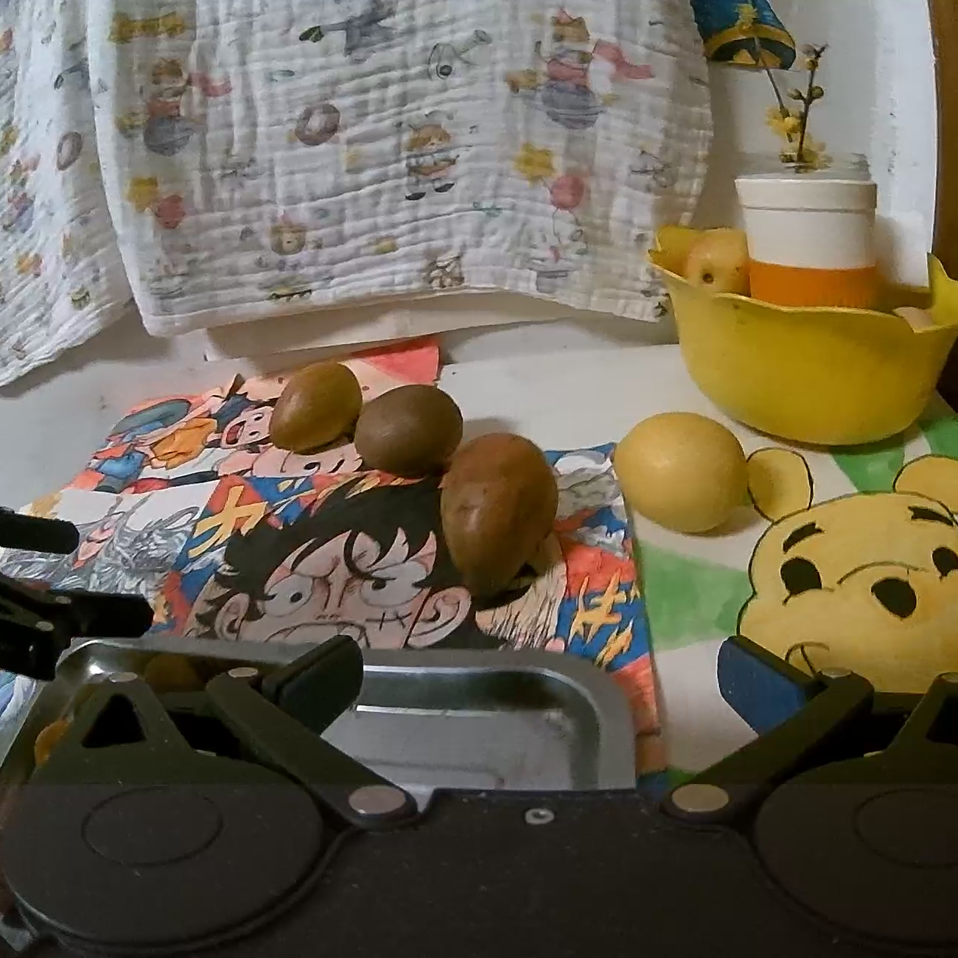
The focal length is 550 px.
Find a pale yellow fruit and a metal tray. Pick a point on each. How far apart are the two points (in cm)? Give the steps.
Pale yellow fruit: at (679, 467), depth: about 23.4 cm
Metal tray: at (453, 720), depth: about 18.8 cm
Gap in the image plane: about 13.2 cm
Depth gap = 23.4 - 18.8 = 4.6 cm
Straight-line distance = sqrt(gap in the image plane^2 + depth gap^2) = sqrt(13.2^2 + 4.6^2) = 14.0 cm
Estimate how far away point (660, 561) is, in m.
0.241
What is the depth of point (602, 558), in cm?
24.4
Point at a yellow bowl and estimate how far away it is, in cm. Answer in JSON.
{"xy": [826, 377], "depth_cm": 24.0}
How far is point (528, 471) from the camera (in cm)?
23.5
